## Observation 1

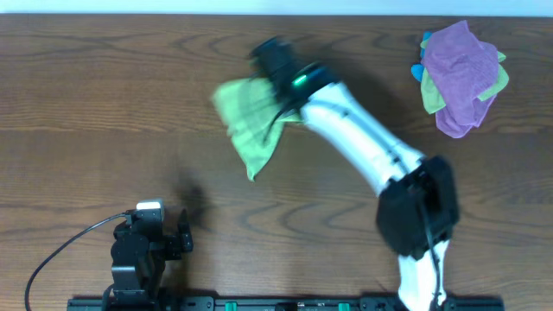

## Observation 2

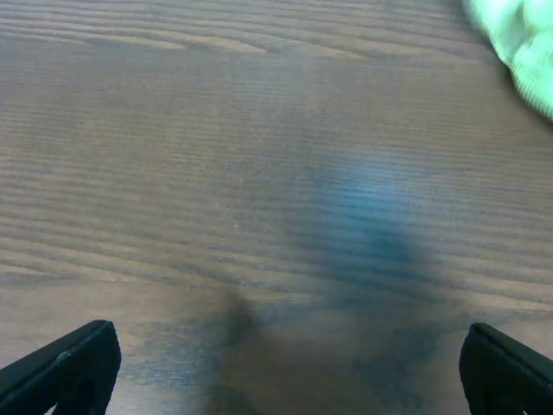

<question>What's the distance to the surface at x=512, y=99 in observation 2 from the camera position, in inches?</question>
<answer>about 9.8 inches</answer>
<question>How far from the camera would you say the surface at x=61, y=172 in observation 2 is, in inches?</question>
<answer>about 9.0 inches</answer>
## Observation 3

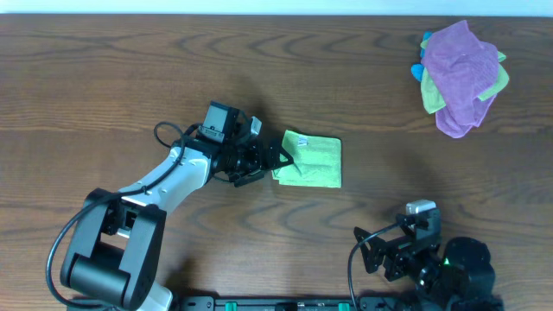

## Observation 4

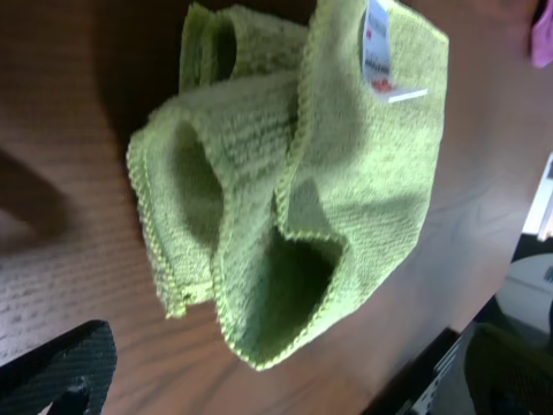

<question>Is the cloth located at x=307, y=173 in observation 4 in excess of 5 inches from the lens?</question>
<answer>no</answer>
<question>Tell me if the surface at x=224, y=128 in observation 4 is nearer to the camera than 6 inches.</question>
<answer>yes</answer>
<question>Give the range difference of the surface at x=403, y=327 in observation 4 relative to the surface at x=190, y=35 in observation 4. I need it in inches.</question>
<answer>about 11.2 inches</answer>
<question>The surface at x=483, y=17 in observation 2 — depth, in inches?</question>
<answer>about 11.4 inches</answer>
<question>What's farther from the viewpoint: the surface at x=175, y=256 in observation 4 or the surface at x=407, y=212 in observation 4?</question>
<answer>the surface at x=407, y=212 in observation 4</answer>
